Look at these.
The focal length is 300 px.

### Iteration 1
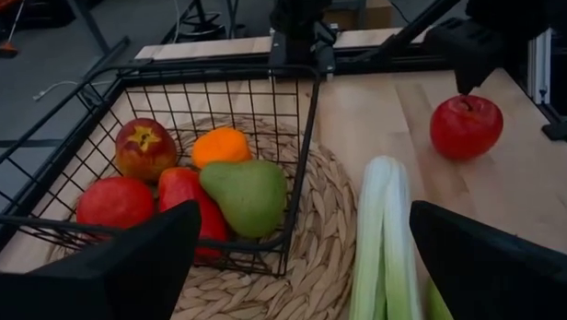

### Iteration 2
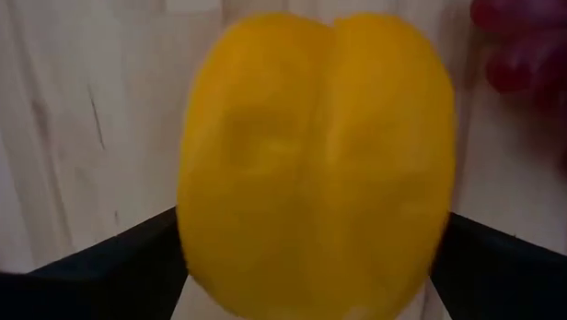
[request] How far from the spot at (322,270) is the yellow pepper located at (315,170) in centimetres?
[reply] 2.5 cm.
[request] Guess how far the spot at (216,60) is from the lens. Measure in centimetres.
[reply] 7.4 cm.
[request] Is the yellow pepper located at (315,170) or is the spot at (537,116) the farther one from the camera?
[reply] The spot at (537,116).
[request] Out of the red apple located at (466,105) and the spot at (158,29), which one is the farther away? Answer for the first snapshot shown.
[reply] The spot at (158,29).
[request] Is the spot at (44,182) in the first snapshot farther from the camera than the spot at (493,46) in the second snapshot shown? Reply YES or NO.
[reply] YES.
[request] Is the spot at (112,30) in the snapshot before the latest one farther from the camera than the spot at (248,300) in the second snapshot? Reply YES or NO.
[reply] YES.
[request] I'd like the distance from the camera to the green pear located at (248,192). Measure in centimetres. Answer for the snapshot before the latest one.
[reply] 28.6 cm.
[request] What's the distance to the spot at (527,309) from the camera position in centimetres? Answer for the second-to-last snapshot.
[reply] 6.3 cm.
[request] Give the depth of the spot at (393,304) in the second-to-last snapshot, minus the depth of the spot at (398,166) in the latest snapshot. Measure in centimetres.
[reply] 18.0 cm.
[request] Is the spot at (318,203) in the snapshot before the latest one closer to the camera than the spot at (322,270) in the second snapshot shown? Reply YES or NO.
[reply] NO.
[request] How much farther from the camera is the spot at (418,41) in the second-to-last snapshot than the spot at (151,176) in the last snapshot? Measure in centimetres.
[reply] 46.0 cm.
